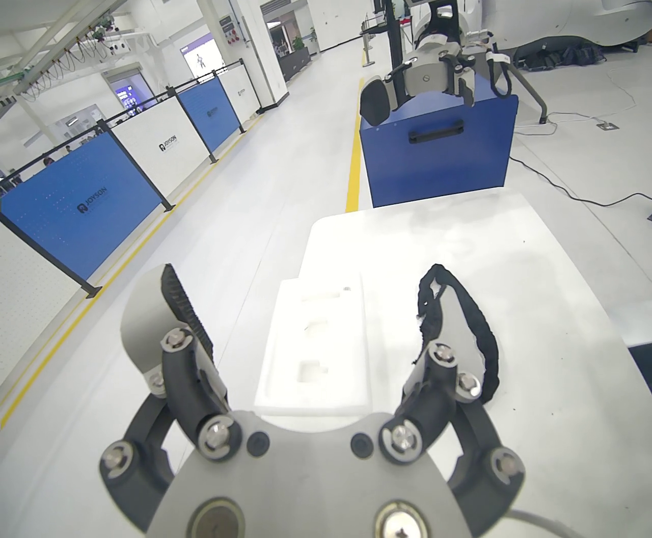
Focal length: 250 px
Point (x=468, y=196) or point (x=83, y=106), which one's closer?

The closer one is point (x=468, y=196).

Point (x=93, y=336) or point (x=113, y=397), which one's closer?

The closer one is point (x=113, y=397).

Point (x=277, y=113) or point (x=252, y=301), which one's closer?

The closer one is point (x=252, y=301).

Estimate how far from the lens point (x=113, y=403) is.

Somewhere near 4.6 feet.

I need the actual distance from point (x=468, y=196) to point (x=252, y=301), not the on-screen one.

Roughly 4.3 feet in a straight line.

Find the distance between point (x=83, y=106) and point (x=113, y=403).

Straight line: 20.0 feet.

